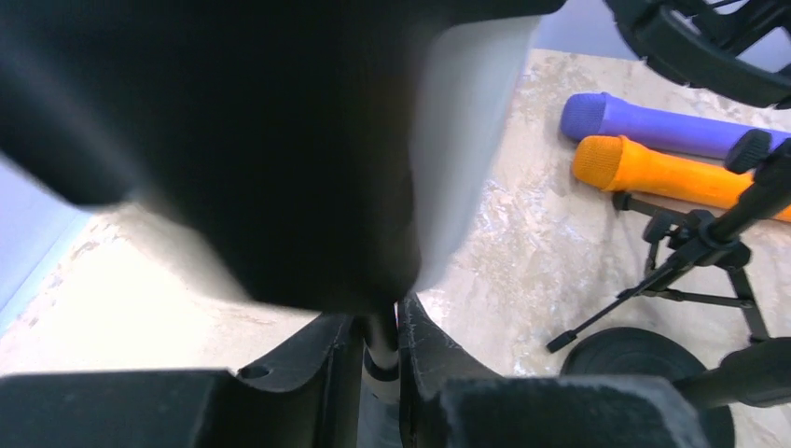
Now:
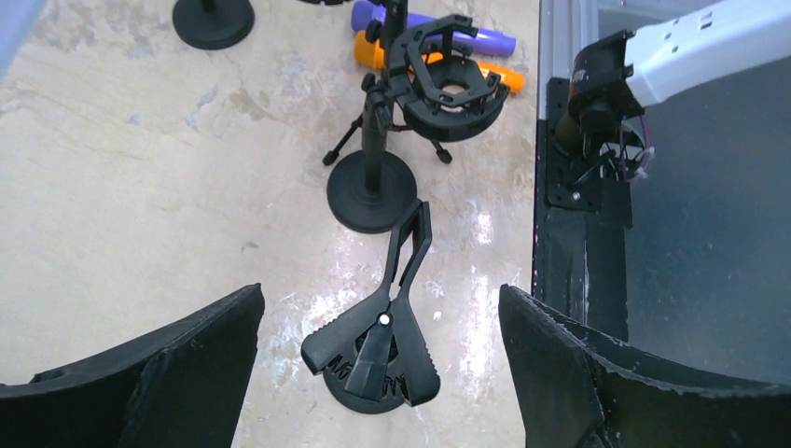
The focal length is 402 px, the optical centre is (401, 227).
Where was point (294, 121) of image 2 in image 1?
[488, 270]
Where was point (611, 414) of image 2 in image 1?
on the gripper
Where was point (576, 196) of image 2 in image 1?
out of view
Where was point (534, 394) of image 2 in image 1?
on the gripper
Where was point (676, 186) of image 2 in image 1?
out of view
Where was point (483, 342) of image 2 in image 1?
out of view
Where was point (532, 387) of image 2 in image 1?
on the gripper
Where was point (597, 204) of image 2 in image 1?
out of view
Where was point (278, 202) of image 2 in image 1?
hidden
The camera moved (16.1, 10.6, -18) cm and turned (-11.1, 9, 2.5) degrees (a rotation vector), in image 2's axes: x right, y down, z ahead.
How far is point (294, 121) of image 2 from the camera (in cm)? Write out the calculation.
Match in image 1: (488, 270)
Lens distortion: small
Corrected for the turn = (488, 270) rotated by (11.1, -9, -2.5) degrees = (423, 189)
Parallax in x = 423 - 294 = 129 px
Pixels from centre = 423 - 401 = 22 px
Depth = (focal length * move right - pixels from centre * move ahead) / parallax = (402 * 16.1 - 22 * (-18)) / 129 = (6472.2 - (-396)) / 129 = 6868.2 / 129 = 53.2 cm
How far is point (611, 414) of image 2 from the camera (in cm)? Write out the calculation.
Match in image 1: it moves with the camera, so can't triangulate
Estimated depth ~ 7.0 cm
